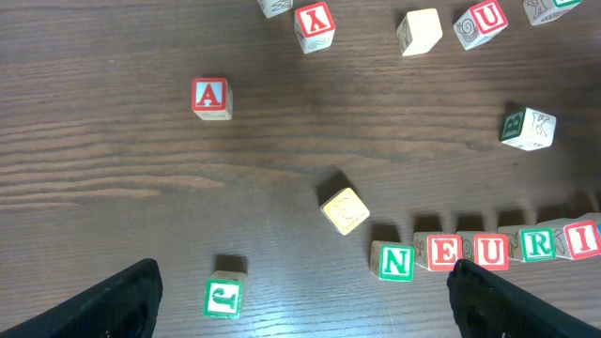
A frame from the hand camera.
Question: the yellow-faced cube how wide
[centimetres]
Answer: 3.1

